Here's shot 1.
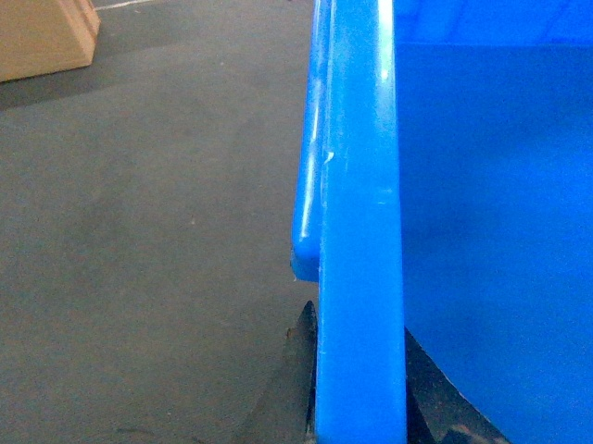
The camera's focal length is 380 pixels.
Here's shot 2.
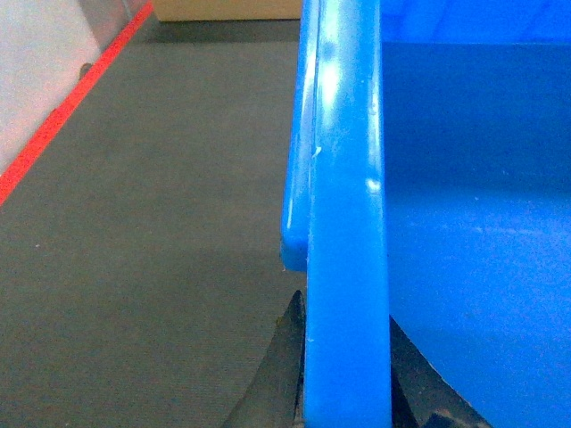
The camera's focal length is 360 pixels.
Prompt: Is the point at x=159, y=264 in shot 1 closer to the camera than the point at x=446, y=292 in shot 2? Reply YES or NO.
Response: NO.

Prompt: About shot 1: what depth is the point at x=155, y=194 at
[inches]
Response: 20.5

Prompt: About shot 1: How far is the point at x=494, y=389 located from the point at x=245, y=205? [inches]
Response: 14.1

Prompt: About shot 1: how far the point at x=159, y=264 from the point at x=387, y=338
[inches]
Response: 16.6

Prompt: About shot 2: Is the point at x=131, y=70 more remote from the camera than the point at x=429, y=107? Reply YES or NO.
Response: YES.

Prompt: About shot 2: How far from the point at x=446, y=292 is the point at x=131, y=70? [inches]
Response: 31.4

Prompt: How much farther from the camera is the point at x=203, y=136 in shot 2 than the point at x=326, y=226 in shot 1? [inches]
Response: 20.8

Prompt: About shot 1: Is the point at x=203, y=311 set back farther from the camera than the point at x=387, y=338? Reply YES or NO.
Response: YES.

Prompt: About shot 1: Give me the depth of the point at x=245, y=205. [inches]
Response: 19.2

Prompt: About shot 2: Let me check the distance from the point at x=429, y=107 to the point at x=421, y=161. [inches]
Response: 1.5

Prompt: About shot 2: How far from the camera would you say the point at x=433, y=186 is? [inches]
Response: 10.0

